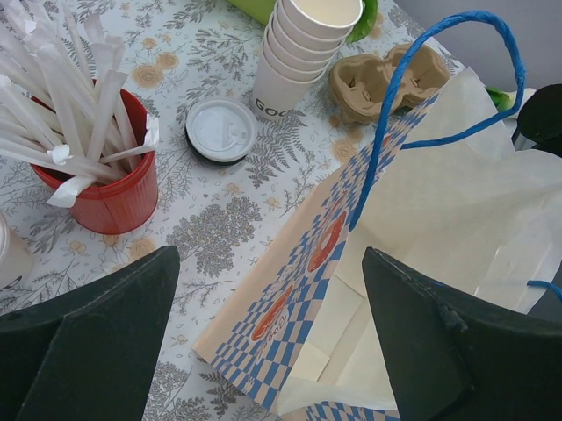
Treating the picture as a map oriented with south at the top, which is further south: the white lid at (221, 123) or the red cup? The white lid.
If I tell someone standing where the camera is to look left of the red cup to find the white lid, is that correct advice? No.
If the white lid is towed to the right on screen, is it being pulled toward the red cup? No.
